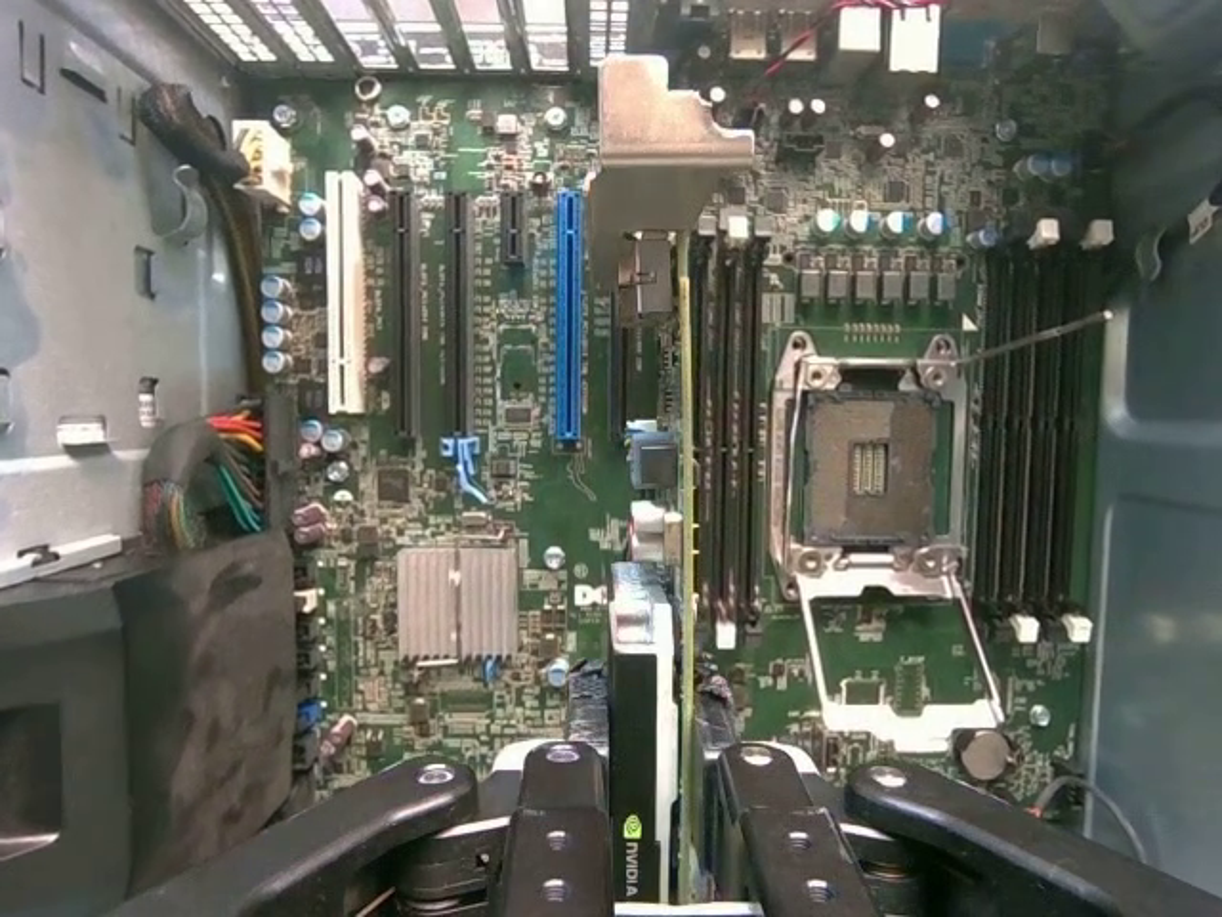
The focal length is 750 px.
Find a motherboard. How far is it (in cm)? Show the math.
Position in the image: (913, 224)
Edges: (300, 449), (1094, 413)
Apparent span = √((1094 - 300)² + (449 - 413)²) = 795 px
True span ≈ 30.4 cm
Depth = focal length · true span / apparent span = 750 · 30.4 / 795 = 28.7 cm
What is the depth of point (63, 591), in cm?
16.5
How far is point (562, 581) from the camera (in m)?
0.29
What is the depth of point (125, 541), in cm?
20.9
